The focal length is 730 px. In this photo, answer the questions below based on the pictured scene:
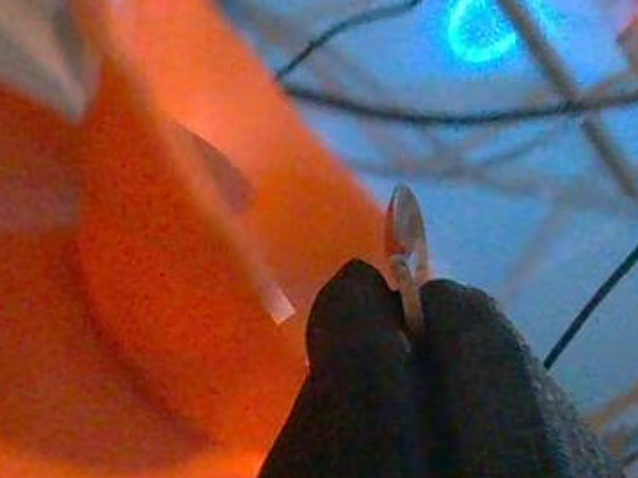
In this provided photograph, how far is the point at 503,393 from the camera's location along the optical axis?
66 millimetres

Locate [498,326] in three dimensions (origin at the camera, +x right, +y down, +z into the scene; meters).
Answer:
(0.019, 0.010, 0.076)

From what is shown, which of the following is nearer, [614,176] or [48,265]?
[48,265]

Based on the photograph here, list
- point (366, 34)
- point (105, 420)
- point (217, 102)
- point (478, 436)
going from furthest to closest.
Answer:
1. point (366, 34)
2. point (217, 102)
3. point (105, 420)
4. point (478, 436)

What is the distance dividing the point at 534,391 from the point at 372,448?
0.66 inches

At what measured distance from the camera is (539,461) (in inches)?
2.32

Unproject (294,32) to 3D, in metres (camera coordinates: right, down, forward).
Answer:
(-0.016, -0.131, 0.460)

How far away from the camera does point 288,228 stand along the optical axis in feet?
0.92

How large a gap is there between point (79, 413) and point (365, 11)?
36.5 centimetres

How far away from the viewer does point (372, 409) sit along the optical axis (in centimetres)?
6.5

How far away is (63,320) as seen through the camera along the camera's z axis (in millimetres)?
168

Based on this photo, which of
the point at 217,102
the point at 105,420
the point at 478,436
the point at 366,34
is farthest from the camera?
the point at 366,34

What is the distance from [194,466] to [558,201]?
41.5 centimetres

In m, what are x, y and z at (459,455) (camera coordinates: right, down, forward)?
(0.012, 0.019, 0.062)

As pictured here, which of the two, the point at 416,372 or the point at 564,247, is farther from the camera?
the point at 564,247

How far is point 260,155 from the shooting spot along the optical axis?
0.28 metres

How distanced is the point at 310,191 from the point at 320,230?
0.02 meters

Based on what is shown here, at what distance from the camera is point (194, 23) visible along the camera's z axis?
24.8 cm

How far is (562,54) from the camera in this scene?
0.46 m

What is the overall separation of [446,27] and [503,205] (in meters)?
0.14

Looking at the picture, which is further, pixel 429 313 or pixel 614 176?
pixel 614 176

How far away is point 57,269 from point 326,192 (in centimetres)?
13.6

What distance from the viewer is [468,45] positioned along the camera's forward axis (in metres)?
0.48
